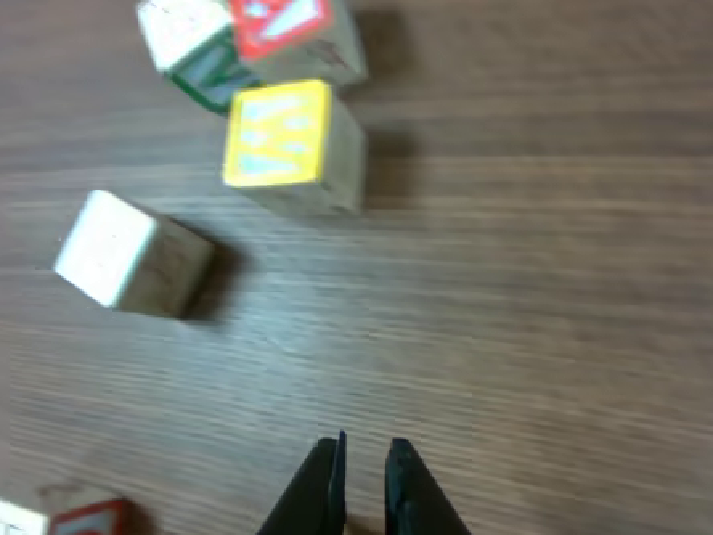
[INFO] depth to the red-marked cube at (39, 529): 0.15 m
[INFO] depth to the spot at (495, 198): 0.15 m
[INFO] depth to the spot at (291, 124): 0.15 m
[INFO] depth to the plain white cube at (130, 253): 0.16 m
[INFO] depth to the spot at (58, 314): 0.21 m
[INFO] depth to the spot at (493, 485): 0.14 m
